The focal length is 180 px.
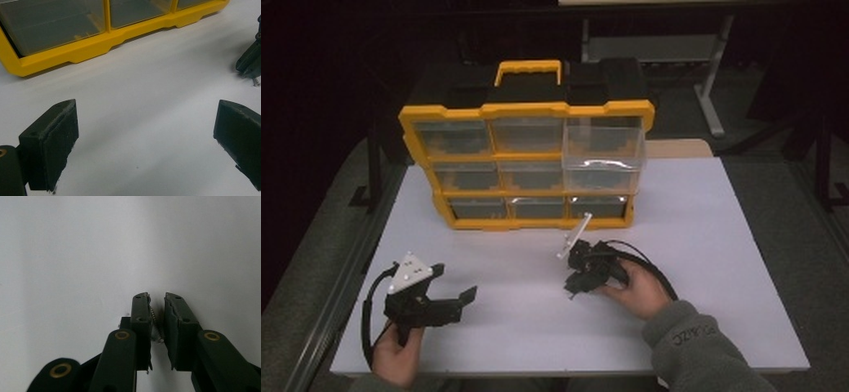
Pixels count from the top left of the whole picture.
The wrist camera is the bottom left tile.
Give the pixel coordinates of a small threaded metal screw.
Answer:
(154, 322)

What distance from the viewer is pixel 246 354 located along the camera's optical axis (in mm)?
98

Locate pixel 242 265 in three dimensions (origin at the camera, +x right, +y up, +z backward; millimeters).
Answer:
(71, 18, -108)

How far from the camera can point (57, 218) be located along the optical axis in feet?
0.446

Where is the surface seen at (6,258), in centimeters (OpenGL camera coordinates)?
(-9.2, 2.6, -13.5)

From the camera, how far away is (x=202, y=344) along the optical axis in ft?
0.203

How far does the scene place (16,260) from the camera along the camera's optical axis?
0.134 meters

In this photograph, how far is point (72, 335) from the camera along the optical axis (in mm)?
116

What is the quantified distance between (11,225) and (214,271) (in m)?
0.154

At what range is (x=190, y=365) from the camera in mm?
72

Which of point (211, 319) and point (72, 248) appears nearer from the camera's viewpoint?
point (211, 319)

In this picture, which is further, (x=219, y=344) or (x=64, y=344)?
(x=64, y=344)

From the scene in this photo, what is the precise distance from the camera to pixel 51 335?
118 millimetres

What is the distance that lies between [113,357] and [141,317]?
0.081 ft

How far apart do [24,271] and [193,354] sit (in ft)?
0.413

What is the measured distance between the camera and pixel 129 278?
0.118 metres

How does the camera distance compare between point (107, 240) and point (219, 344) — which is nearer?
point (219, 344)
